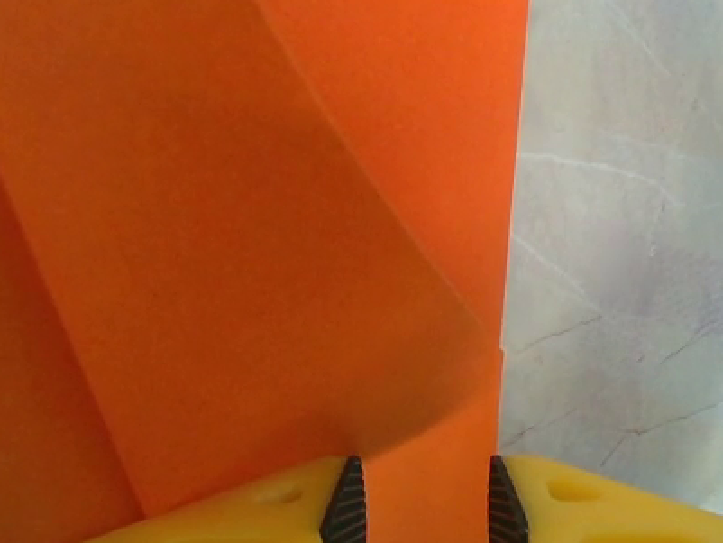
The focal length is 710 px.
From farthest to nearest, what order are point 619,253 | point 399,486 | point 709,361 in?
point 709,361, point 619,253, point 399,486

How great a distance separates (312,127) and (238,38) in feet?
0.040

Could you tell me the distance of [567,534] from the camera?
0.222 ft

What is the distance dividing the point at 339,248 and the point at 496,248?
28 mm

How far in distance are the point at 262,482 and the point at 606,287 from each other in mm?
73

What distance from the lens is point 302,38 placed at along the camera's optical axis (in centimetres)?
6.9

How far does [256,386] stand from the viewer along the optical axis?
79mm

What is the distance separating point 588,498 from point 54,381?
5.4 centimetres

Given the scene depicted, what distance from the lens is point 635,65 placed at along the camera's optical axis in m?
0.111

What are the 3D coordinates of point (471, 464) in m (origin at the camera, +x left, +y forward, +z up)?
(-0.017, 0.111, -0.030)

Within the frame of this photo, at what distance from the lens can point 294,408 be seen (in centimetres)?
8.4

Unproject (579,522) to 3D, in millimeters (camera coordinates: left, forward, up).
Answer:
(-22, 70, -25)

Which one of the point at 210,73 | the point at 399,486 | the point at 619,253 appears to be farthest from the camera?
the point at 619,253

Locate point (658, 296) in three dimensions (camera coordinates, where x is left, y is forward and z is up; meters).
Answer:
(-0.060, 0.140, -0.005)

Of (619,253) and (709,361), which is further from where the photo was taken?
(709,361)

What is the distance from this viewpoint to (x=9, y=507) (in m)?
0.068

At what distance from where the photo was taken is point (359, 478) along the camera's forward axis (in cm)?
9.0

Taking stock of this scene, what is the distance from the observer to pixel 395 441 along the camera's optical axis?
0.098 metres

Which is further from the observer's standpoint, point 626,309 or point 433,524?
point 626,309

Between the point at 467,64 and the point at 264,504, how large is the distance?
2.16 inches

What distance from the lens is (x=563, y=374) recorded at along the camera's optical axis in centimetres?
12.5

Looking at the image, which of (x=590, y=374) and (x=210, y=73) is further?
(x=590, y=374)

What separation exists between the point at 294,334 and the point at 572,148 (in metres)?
0.054
